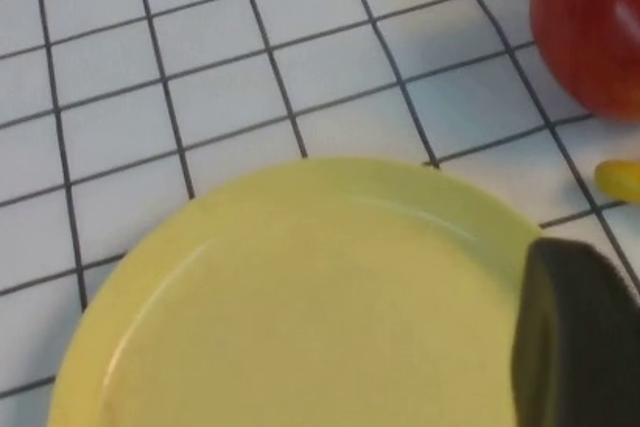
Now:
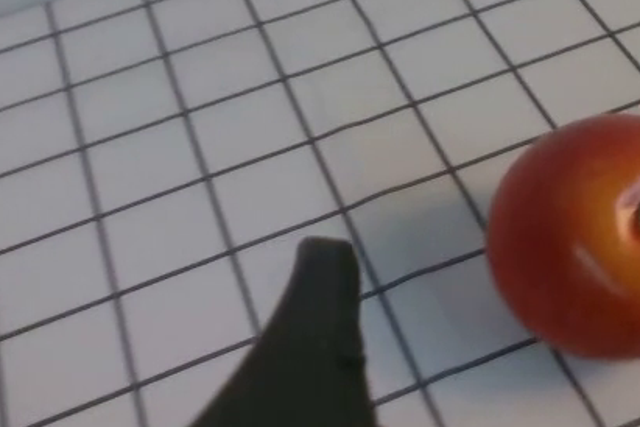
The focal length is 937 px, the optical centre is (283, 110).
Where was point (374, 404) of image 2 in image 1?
[433, 3]
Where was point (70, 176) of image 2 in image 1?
out of view
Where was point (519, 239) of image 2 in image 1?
out of view
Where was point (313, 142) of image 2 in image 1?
out of view
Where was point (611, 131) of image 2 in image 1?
out of view
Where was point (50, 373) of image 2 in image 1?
out of view
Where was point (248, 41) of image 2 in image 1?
out of view
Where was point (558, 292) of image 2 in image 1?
out of view
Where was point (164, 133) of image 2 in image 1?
out of view
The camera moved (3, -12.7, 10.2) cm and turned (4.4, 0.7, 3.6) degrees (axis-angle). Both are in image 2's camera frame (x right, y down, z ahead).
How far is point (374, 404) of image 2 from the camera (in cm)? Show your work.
Match in image 1: (433, 3)
Lens distortion: small
Without the rotation = (433, 3) rotated by (-4.4, -0.7, -3.6) degrees = (416, 67)
Parallax in y = 67 - 404 = -337 px
Pixels from centre = 67 - 110 = -43 px
Depth = (focal length * move down - pixels from centre * move ahead) / parallax = (937 * (-12.7) - (-43) * 10.2) / (-337) = (-11899.9 - (-438.6)) / (-337) = -11461.3 / (-337) = 34.0 cm
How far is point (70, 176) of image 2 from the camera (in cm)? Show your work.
Match in image 1: out of view, so can't triangulate
Depth: about 42.8 cm
